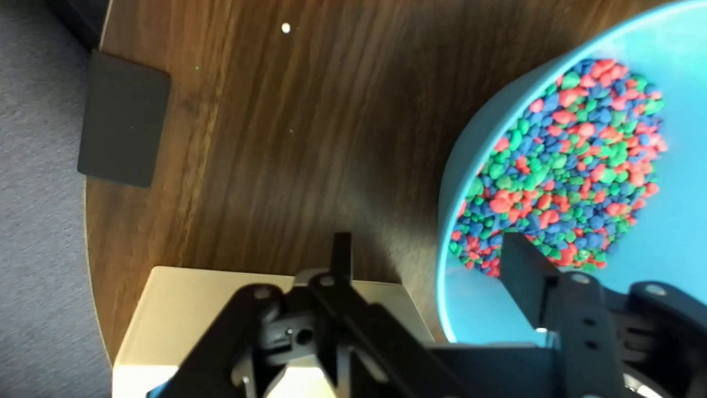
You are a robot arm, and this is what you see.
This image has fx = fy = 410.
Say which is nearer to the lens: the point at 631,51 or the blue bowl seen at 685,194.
The point at 631,51, it seems.

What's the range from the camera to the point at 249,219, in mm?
The camera is 193 millimetres from the point at 249,219.

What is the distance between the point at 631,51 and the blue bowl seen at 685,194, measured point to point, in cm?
Roughly 8.9 centimetres.

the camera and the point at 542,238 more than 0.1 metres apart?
Yes.

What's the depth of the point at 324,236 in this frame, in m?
It's about 0.207 metres away.

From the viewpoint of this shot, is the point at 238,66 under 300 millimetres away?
Yes.

